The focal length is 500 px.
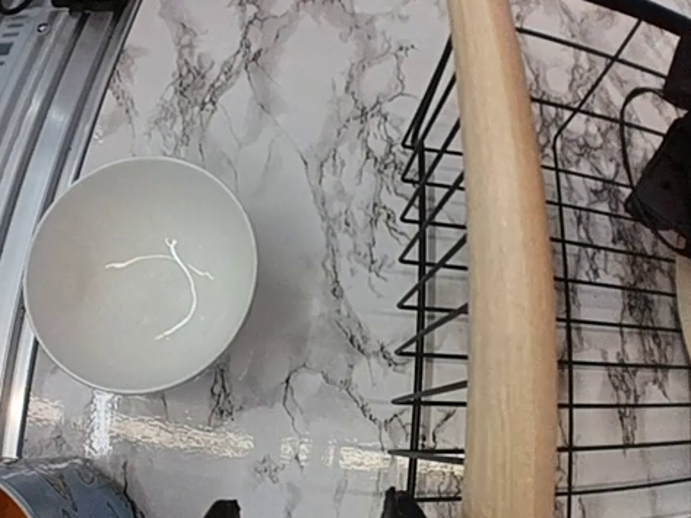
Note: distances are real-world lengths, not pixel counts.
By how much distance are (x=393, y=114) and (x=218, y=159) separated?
12.7 cm

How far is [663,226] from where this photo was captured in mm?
243

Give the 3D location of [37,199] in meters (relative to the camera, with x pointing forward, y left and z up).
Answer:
(0.288, 0.203, 0.041)

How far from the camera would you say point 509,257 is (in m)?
0.090

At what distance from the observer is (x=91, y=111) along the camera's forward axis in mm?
316

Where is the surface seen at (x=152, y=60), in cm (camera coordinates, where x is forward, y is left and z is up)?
(33.7, 14.2, 15.0)

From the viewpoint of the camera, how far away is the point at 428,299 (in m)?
0.304

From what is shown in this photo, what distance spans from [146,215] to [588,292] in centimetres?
28.9

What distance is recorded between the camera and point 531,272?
88 mm

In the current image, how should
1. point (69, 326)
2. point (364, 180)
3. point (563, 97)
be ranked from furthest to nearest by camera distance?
point (563, 97) → point (364, 180) → point (69, 326)

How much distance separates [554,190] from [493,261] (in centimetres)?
29.2

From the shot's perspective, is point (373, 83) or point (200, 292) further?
point (373, 83)

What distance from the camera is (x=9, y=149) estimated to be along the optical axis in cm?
29.4

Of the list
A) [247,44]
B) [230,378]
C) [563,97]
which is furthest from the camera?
[563,97]

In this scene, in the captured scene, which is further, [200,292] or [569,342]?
[569,342]

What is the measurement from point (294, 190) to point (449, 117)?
131 millimetres

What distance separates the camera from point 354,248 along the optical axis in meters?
0.309

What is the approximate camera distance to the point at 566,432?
0.289 metres

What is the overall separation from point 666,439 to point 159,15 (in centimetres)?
50.4

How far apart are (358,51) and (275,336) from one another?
0.740ft

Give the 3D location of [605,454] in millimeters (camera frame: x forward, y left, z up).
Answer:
(288, -175, -128)

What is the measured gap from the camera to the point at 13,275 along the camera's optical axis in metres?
0.269

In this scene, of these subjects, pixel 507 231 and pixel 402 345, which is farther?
pixel 402 345
